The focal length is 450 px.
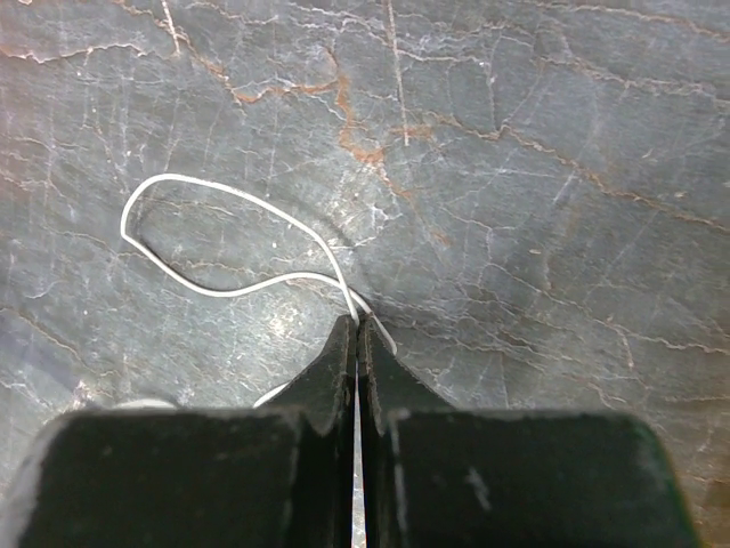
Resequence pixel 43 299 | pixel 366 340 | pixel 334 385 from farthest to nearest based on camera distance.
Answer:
pixel 43 299
pixel 366 340
pixel 334 385

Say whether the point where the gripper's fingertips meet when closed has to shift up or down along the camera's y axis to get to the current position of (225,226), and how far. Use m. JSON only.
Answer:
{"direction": "up", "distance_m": 0.036}

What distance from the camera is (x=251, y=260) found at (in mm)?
161

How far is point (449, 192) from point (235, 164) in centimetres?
7.6

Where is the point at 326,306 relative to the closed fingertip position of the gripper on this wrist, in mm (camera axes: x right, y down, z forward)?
(-10, -7, 6)

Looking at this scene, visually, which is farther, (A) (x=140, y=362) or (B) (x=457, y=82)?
(A) (x=140, y=362)

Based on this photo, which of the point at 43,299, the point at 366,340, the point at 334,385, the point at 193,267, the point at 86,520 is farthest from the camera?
the point at 43,299

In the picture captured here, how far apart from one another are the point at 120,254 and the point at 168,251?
0.074 feet

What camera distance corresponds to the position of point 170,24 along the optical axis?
0.514ft

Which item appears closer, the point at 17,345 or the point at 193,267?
the point at 193,267

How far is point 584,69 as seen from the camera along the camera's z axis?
0.126 metres

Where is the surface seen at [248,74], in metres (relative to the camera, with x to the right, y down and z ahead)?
(-0.039, -0.068, 0.152)

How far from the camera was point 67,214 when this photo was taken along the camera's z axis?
0.589 feet

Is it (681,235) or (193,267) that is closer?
(681,235)

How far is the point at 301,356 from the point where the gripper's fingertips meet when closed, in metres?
0.026

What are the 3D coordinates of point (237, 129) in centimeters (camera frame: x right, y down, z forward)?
(-4.4, -5.1, 15.5)

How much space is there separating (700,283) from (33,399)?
0.260 metres

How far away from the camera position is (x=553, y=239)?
0.134m

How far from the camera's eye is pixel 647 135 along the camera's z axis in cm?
12.4

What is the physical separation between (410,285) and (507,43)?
78 millimetres

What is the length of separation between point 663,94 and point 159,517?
14.9cm

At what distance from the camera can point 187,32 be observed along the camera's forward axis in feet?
0.510

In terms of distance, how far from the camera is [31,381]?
0.197 meters

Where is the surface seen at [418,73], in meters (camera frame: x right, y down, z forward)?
(0.017, -0.062, 0.138)

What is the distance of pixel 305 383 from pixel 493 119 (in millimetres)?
95

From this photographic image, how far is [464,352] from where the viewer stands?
14.6 centimetres

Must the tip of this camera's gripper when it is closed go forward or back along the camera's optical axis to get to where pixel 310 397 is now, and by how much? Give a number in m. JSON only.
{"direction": "back", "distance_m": 0.065}
